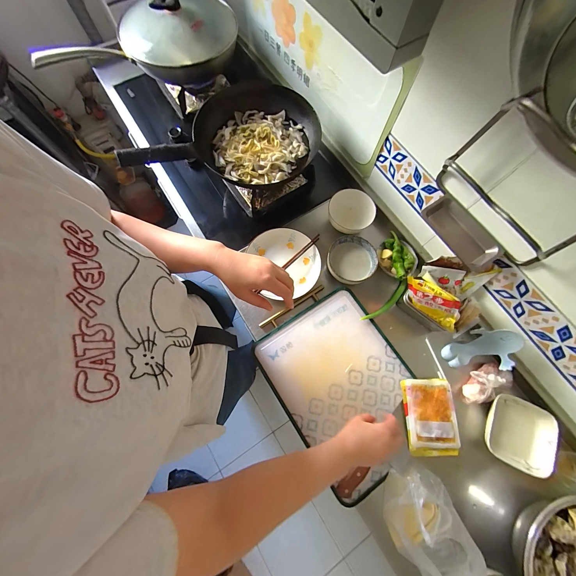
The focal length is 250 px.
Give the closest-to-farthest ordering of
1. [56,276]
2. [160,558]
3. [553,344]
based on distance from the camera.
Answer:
[56,276], [160,558], [553,344]

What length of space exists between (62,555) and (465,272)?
2.327 ft

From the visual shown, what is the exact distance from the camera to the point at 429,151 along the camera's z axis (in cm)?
73.9

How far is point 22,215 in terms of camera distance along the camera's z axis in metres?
0.189

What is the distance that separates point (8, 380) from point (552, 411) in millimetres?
894

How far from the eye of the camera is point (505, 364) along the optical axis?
1.749 feet

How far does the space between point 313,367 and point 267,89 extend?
29.37 inches

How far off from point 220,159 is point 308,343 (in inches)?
20.90

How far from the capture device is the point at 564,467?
1.817 ft

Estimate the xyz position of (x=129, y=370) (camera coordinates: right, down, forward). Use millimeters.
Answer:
(-146, 76, 227)

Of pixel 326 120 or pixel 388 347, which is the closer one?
pixel 388 347

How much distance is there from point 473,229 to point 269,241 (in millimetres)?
472

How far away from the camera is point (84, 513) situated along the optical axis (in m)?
0.163

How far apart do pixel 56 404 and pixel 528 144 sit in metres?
0.630

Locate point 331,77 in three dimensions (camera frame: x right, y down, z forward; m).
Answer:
(0.110, -0.530, 0.622)

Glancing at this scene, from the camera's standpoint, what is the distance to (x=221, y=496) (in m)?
0.320

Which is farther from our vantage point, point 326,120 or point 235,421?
point 235,421

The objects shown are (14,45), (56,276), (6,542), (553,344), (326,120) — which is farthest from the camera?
(14,45)

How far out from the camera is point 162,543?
0.220 meters

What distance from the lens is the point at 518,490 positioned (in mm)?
581

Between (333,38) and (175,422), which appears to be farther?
(333,38)

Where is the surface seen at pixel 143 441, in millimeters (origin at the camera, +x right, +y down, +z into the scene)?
(-127, 135, 217)

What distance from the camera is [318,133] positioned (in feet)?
2.145
